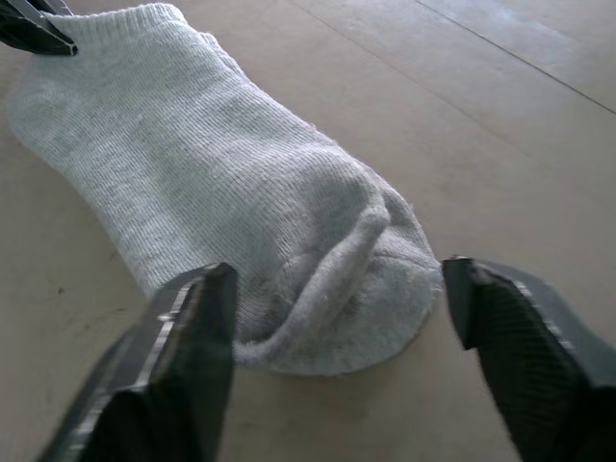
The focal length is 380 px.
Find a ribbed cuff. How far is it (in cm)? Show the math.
Location: (90, 29)
Endpoints: (61, 31), (184, 18)
Apparent size = √((184 - 61)² + (31 - 18)²) = 124 px
Physical size ≈ 5.7 cm
Depth = focal length · physical size / apparent size = 380 · 5.7 / 124 = 17.5 cm
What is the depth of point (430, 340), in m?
0.101
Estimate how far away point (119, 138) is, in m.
0.160
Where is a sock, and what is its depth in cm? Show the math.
Location: (197, 172)
Endpoints: (141, 285), (287, 110)
Apparent size = √((287 - 141)² + (285 - 110)²) = 228 px
Physical size ≈ 8.1 cm
Depth = focal length · physical size / apparent size = 380 · 8.1 / 228 = 13.5 cm
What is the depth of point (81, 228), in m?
0.138
